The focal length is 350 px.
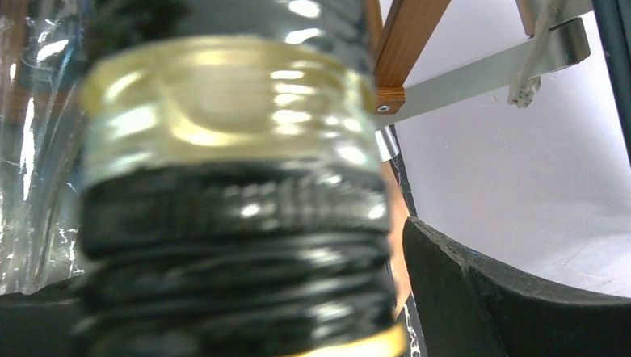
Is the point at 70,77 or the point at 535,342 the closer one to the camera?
the point at 535,342

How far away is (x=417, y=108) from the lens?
32.5cm

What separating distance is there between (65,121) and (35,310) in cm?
12.0

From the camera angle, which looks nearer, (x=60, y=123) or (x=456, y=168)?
(x=60, y=123)

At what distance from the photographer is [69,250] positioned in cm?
20.1

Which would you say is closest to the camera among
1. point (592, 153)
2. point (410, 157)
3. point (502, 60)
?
point (502, 60)

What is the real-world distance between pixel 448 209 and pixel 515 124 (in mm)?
161

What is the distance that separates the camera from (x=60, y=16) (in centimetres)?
13.1

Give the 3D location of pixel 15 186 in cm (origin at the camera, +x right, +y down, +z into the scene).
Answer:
(-11.4, 0.3, 13.2)

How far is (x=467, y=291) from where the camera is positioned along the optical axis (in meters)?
0.09

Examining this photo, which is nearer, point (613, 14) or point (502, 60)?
point (613, 14)

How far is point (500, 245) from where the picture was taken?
0.53 metres

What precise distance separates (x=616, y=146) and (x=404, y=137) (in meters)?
0.28

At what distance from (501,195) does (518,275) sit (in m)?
0.49

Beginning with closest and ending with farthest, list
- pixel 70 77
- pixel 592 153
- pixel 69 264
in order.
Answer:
pixel 70 77 → pixel 69 264 → pixel 592 153

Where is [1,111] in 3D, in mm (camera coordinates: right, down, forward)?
(-114, -24, 126)

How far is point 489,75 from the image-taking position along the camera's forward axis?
0.910 feet

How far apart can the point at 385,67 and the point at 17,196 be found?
16.9cm

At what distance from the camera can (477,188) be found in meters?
0.54

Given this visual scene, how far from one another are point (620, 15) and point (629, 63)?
0.69 inches

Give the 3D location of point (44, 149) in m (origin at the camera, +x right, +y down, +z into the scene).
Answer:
(-0.109, -0.012, 0.140)

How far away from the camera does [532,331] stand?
2.41 inches

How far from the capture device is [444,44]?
0.56m
